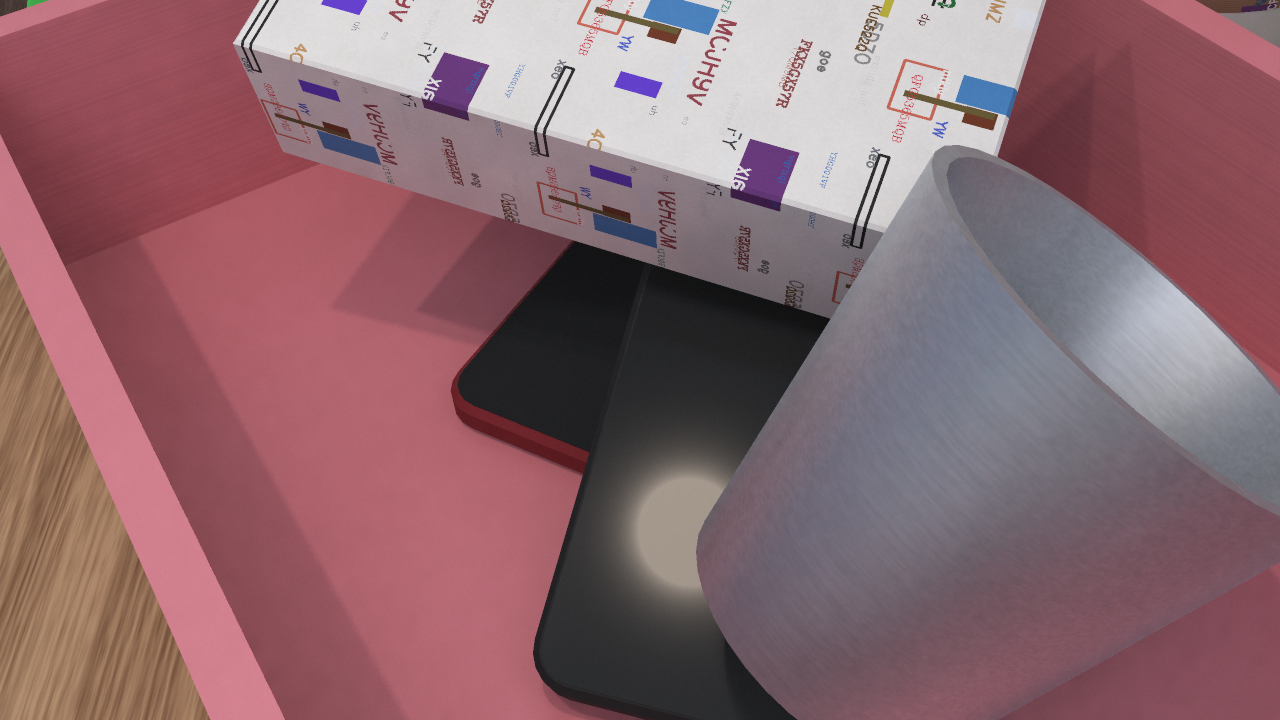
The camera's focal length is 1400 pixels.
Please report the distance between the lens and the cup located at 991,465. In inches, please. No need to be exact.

8 inches

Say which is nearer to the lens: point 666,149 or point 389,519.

point 666,149

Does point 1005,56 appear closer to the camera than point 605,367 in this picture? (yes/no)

yes

